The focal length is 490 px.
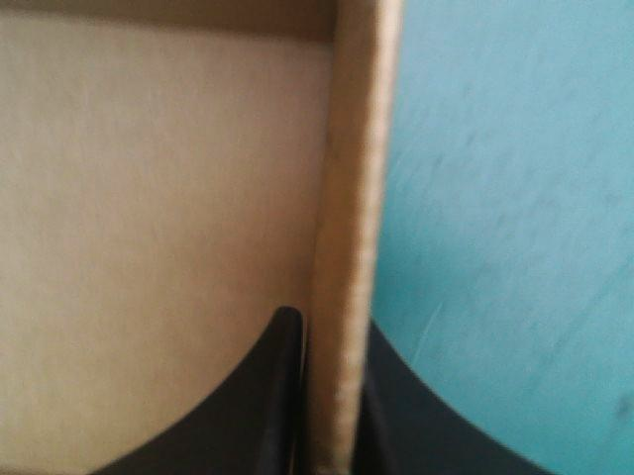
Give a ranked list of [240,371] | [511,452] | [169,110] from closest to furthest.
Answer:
1. [511,452]
2. [240,371]
3. [169,110]

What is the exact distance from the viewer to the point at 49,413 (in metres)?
0.174

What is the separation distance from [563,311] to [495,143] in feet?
0.193

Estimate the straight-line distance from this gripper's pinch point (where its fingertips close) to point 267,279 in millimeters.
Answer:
45

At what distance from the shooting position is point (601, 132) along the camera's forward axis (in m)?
0.154

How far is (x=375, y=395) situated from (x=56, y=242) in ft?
0.422

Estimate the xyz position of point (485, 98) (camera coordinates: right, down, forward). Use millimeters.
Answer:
(54, -37, 156)

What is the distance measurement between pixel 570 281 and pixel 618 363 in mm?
32

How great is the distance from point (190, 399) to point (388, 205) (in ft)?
0.312

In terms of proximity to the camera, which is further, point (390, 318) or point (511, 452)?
point (390, 318)

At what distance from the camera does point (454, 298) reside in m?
0.163

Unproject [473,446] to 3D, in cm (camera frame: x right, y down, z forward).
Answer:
(2.1, 3.1, 6.6)

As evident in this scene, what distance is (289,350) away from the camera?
0.095 m

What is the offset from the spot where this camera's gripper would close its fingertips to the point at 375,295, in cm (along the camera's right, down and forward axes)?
(1.9, -0.5, 4.2)

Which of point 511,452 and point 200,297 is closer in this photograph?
point 511,452

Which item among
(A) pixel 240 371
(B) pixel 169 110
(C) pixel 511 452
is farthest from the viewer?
(B) pixel 169 110

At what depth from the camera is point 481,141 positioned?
15.7cm

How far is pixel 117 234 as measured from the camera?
162mm

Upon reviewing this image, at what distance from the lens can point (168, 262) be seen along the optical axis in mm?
163

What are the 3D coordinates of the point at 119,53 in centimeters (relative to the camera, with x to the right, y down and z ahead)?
(-6.1, -5.0, 15.3)

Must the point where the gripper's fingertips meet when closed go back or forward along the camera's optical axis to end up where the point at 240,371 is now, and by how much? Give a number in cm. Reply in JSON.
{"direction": "back", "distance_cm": 3.5}

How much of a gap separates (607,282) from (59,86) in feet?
0.606

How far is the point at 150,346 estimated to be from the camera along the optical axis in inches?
6.61

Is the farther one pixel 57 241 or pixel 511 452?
pixel 57 241

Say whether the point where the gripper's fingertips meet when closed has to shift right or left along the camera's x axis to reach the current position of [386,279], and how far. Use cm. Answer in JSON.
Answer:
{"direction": "right", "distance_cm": 2.2}

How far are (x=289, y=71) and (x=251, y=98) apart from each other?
0.048ft

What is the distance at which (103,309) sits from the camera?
6.56 inches
